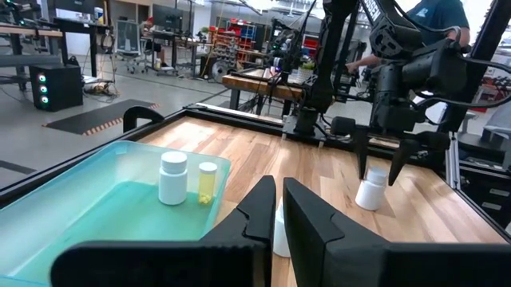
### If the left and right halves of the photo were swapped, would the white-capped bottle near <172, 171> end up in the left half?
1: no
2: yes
1

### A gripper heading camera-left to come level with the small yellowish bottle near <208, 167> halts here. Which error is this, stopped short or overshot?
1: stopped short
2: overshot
1

